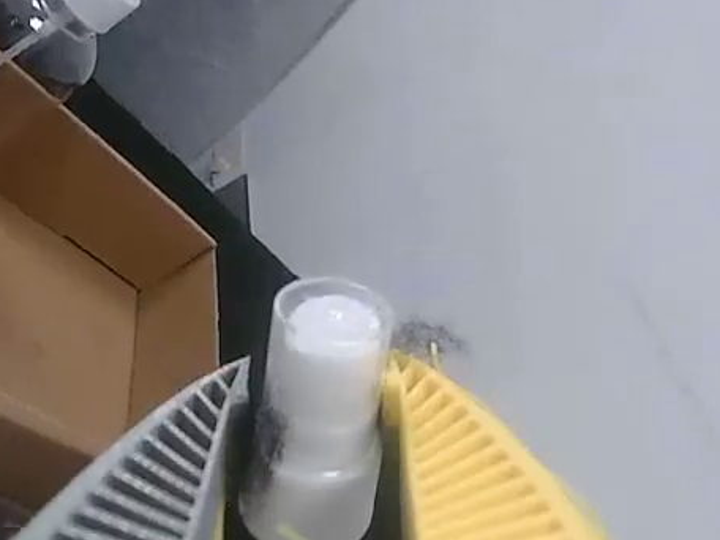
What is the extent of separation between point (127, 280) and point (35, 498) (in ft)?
0.52

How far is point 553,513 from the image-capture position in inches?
3.52

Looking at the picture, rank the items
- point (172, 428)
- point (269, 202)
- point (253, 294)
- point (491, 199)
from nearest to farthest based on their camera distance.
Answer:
point (172, 428) < point (253, 294) < point (491, 199) < point (269, 202)

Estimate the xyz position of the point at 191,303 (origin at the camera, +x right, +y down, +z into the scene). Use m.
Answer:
(-0.082, 0.017, 0.351)

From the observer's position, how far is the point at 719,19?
96.2 centimetres

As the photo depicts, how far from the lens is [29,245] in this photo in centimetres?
32.0

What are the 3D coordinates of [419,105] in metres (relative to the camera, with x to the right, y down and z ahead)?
(0.104, -0.291, 1.261)

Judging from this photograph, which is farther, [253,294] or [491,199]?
[491,199]

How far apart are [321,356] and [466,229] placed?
0.93m

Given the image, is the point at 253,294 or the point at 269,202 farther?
the point at 269,202

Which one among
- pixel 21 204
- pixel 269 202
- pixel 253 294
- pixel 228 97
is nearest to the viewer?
pixel 21 204

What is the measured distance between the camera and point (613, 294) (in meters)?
0.83

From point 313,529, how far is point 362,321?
0.123 feet

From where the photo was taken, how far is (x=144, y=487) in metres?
0.09

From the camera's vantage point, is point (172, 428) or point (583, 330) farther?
point (583, 330)

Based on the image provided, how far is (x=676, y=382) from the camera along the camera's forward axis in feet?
2.44

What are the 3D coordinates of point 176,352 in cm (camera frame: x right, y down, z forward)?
(-8.6, 3.9, 33.4)

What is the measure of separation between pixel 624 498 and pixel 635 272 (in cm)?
25.8

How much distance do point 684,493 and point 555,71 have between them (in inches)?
25.79

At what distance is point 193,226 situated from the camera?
1.166 ft

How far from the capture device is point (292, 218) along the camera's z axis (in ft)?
4.39

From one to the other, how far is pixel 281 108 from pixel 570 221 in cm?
83.5

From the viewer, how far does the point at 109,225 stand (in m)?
0.34
